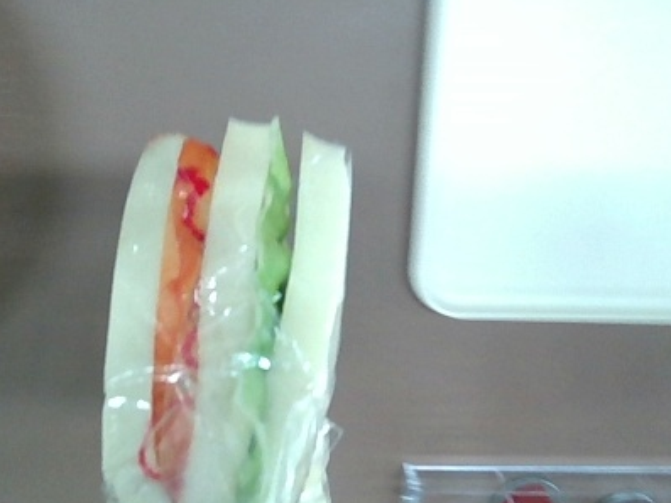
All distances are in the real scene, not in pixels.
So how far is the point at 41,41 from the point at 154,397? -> Approx. 0.33 meters.
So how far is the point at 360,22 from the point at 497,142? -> Approx. 0.11 meters.
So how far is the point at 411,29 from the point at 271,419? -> Approx. 0.32 meters.
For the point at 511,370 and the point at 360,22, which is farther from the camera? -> The point at 511,370.
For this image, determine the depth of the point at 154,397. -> Approx. 0.12 meters.
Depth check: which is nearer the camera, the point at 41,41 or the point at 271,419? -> The point at 271,419.
